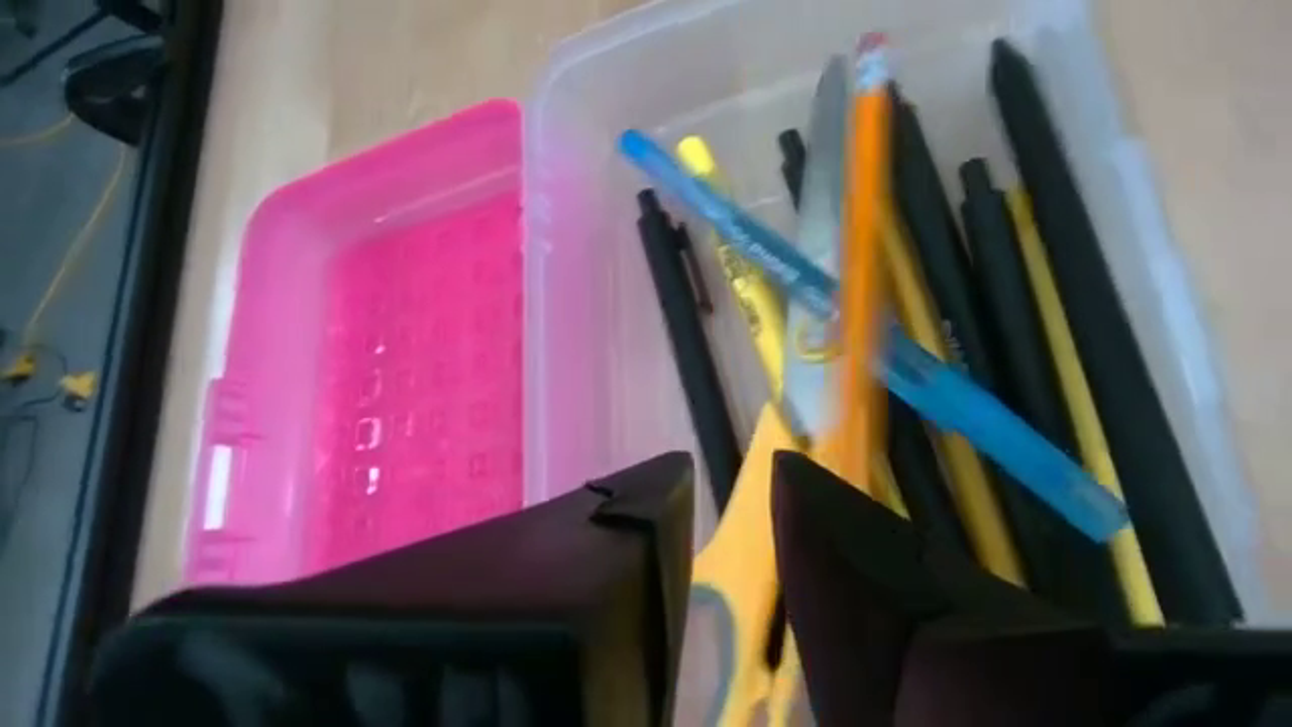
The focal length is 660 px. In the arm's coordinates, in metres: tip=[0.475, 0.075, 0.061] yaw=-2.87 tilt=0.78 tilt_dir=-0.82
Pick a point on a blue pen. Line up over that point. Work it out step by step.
Blue pen: at (933, 388)
Going straight down, the gripper lands at: (797, 518)
Offset right in the picture ≈ 0.036 m
Offset up in the picture ≈ 0.024 m
Picture right, in the arm's axes = (cos(yaw), sin(yaw)) = (cos(-2.87), sin(-2.87)) = (-0.963, -0.268)
Picture up, in the arm's axes = (-sin(yaw), cos(yaw)) = (0.268, -0.963)
Move = offset right × picture right + offset up × picture up = 0.036 × (-0.963, -0.268) + 0.024 × (0.268, -0.963) = (-0.028, -0.033) m
New position = tip + move = (0.475, 0.075) + (-0.028, -0.033) = (0.447, 0.042) m
Distance to move = √((-0.028)² + (-0.033)²) = 0.043 m
Lined up to begin with (within 0.02 m)? 0.043 ≥ 0.02, so no
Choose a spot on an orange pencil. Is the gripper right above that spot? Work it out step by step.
Orange pencil: at (865, 223)
Going straight down, the gripper lands at: (797, 518)
Offset right in the picture ≈ 0.027 m
Offset up in the picture ≈ 0.064 m
Picture right, in the arm's axes = (cos(yaw), sin(yaw)) = (cos(-2.87), sin(-2.87)) = (-0.963, -0.268)
Picture up, in the arm's axes = (-sin(yaw), cos(yaw)) = (0.268, -0.963)
Move = offset right × picture right + offset up × picture up = 0.027 × (-0.963, -0.268) + 0.064 × (0.268, -0.963) = (-0.009, -0.069) m
New position = tip + move = (0.475, 0.075) + (-0.009, -0.069) = (0.466, 0.006) m
Distance to move = √((-0.009)² + (-0.069)²) = 0.070 m
Lined up (within 0.02 m)? 0.070 ≥ 0.02, so no
